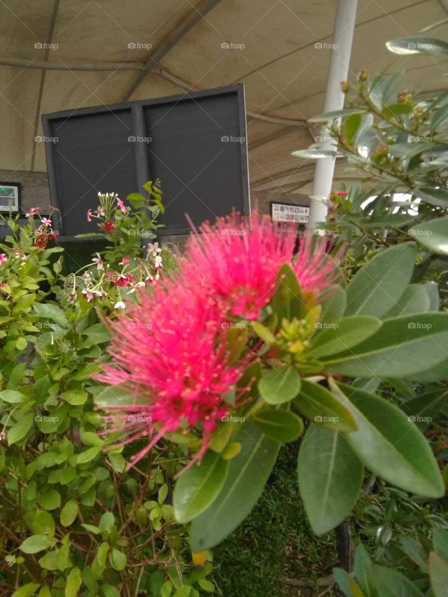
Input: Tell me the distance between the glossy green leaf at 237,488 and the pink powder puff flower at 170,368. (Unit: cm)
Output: 6.1 cm
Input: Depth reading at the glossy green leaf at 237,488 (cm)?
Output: I'd say 24.4 cm.
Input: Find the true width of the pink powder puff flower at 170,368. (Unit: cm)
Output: Close to 8.0 cm.
